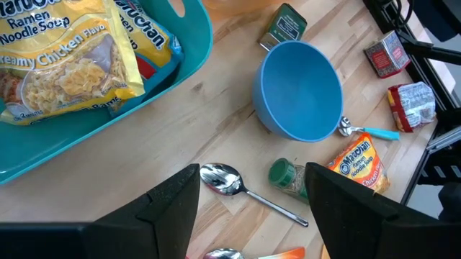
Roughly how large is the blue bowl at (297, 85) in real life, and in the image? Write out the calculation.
True span ≈ 14.6 cm
Edges: (297, 41), (297, 139)
Span in the image = 139 − 41 = 98 px
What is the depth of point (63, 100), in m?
0.223
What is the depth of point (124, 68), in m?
0.227
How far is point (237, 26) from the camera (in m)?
0.385
